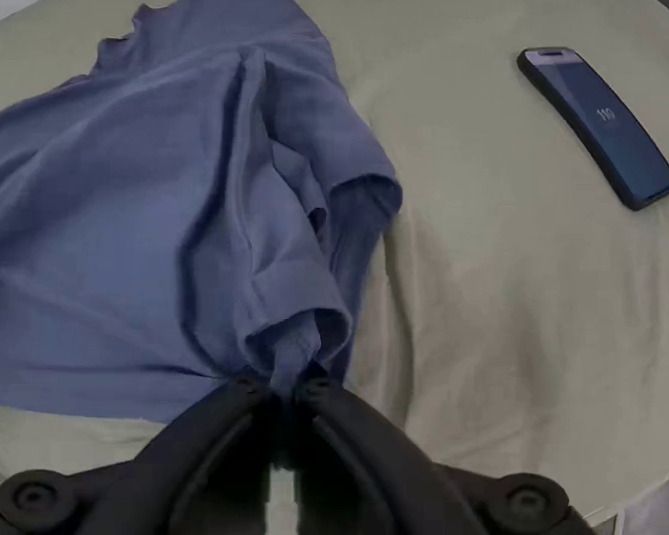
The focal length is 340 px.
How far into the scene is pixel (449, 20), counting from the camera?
I'd estimate 23.6cm.
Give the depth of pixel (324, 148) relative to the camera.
About 15.9cm.
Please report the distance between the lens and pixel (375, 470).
Maybe 6.3cm.
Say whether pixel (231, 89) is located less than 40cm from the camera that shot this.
yes
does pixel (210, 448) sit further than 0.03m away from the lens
yes
